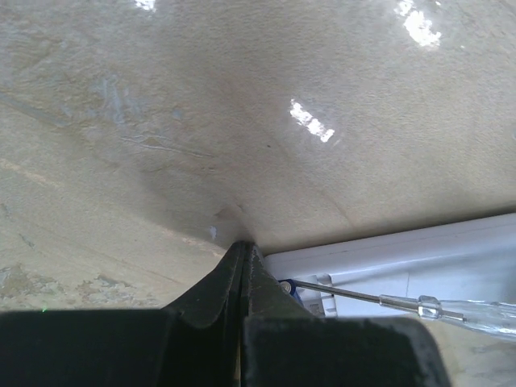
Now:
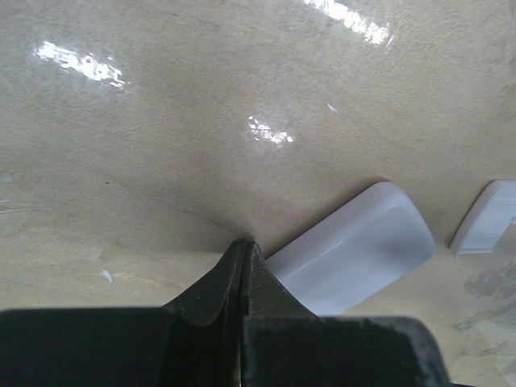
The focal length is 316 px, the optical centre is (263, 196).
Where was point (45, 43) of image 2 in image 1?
out of view
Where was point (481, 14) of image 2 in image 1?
out of view
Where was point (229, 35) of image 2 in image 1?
[476, 34]
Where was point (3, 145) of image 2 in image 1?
[192, 80]
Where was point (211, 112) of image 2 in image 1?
[407, 106]
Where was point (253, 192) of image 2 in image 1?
[392, 192]
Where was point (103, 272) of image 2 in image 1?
[211, 229]
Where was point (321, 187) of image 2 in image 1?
[452, 203]
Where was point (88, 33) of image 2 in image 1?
out of view
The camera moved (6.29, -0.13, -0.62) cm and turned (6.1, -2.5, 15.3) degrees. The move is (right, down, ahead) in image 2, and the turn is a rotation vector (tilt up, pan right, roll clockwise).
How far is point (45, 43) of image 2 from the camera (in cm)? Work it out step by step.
Match in image 1: out of view, so can't triangulate
Depth by eye ≈ 9.1 cm
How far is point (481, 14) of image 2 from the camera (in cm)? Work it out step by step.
Match in image 1: out of view, so can't triangulate
Depth by eye ≈ 11.0 cm
